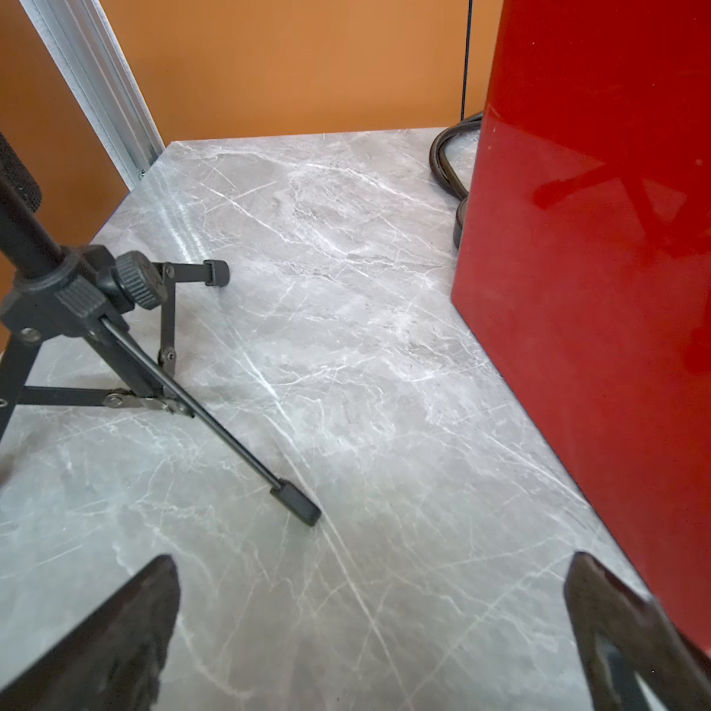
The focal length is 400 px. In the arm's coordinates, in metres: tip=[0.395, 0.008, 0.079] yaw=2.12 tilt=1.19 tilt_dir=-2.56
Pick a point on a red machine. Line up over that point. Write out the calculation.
Red machine: at (704, 285)
Going straight down, the gripper lands at: (388, 624)
Gap right in the image ≈ 0.087 m
Gap up in the image ≈ 0.052 m
Image right, in the arm's axes = (cos(yaw), sin(yaw)) = (cos(2.12), sin(2.12)) = (-0.522, 0.853)
Image up, in the arm's axes = (-sin(yaw), cos(yaw)) = (-0.853, -0.522)
Move = gap right × image right + gap up × image up = 0.087 × (-0.522, 0.853) + 0.052 × (-0.853, -0.522) = (-0.090, 0.047) m
Target = tip + move = (0.395, 0.008) + (-0.090, 0.047) = (0.305, 0.055) m
Length of the move = √((-0.090)² + 0.047²) = 0.102 m
Lined up to begin with (within 0.02 m)? 0.102 ≥ 0.02, so no
